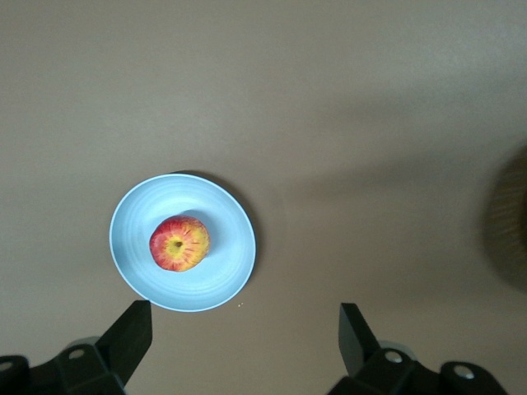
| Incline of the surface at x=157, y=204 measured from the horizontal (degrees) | 10° |
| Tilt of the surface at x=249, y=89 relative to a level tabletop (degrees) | 0° |
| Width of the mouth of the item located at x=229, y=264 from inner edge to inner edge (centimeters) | 19.0 cm |
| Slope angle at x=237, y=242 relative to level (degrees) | 14° |
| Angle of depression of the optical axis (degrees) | 76° |
